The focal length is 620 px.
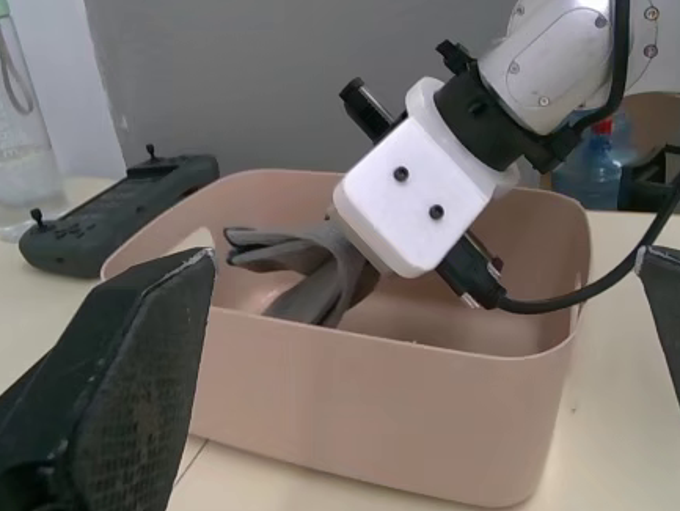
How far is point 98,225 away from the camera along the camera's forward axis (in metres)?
0.555

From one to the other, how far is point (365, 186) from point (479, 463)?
130 mm

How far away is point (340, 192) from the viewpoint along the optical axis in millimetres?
230

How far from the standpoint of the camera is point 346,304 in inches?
12.65

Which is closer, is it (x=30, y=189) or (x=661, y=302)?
(x=661, y=302)

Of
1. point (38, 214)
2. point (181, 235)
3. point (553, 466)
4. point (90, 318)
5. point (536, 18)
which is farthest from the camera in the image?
point (38, 214)

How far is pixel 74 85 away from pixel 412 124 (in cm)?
63.4

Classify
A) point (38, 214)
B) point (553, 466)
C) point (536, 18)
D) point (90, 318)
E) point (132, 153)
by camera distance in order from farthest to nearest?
point (132, 153) → point (38, 214) → point (553, 466) → point (536, 18) → point (90, 318)

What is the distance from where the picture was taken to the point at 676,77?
9.02 inches

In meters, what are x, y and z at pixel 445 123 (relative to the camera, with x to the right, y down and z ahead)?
(0.043, -0.054, 0.248)

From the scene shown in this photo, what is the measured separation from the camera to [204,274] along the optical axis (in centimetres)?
9.8

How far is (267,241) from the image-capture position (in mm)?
330

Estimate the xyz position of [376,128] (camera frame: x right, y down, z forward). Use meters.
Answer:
(0.017, -0.060, 0.288)

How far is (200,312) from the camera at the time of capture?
96 millimetres

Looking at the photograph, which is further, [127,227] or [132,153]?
[132,153]

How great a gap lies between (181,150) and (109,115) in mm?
102

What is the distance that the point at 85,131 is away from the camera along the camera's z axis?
0.772 metres

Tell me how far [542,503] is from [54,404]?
27.5 cm

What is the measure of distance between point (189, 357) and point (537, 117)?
0.629 ft

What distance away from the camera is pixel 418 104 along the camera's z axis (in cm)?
25.0

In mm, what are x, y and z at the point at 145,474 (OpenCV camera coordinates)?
(-22, 25, 75)

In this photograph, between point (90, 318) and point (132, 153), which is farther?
point (132, 153)

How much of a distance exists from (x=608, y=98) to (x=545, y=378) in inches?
4.42
